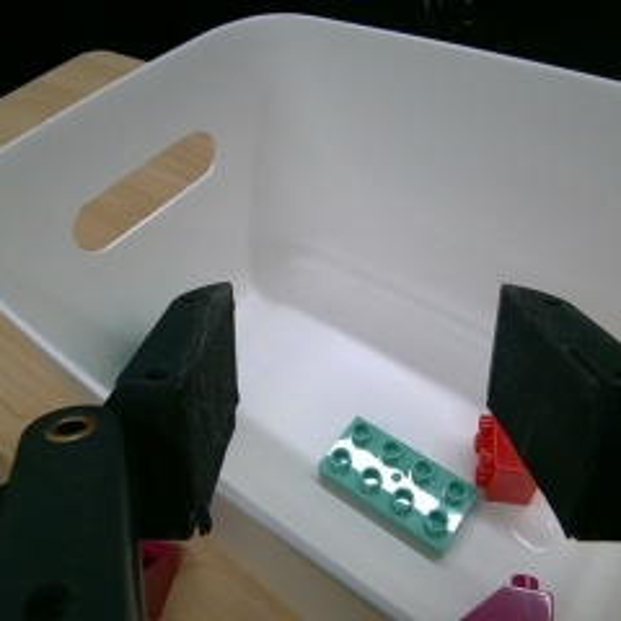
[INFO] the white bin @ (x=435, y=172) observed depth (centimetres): 26
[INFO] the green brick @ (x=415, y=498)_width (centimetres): 4
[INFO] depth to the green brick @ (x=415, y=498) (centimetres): 24
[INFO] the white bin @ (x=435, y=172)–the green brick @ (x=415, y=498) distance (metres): 0.15
